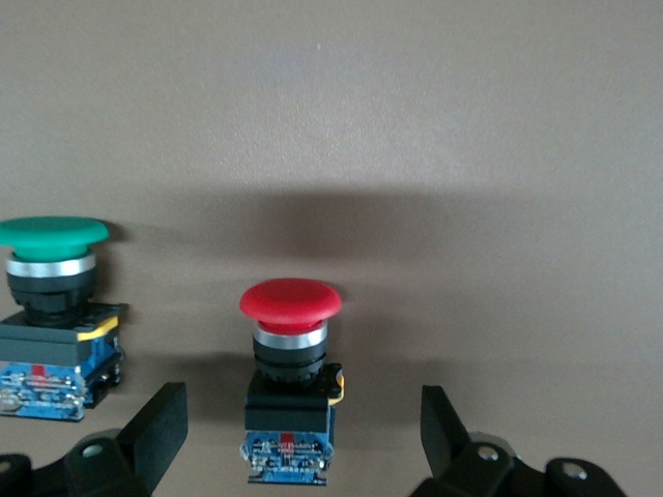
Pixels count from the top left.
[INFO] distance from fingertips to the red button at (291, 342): 0.030 m
